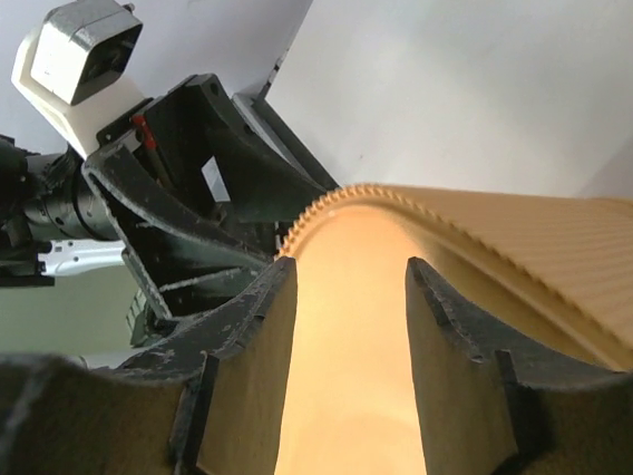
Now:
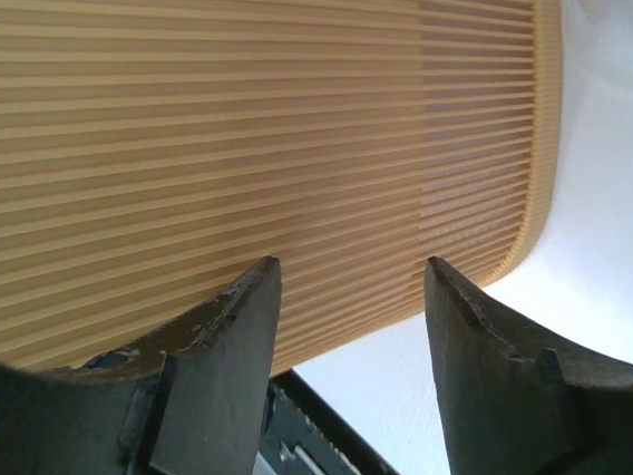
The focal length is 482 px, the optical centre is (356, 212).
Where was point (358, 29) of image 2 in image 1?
out of view
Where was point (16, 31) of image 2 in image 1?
out of view
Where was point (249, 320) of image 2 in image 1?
on the gripper
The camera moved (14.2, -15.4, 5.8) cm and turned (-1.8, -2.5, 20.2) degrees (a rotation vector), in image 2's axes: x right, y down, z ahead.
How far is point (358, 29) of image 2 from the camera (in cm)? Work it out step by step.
Same point in image 1: out of view, so can't triangulate
Estimated depth ≈ 15.4 cm
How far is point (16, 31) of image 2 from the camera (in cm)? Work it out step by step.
Same point in image 1: out of view, so can't triangulate
Estimated depth ≈ 10.2 cm
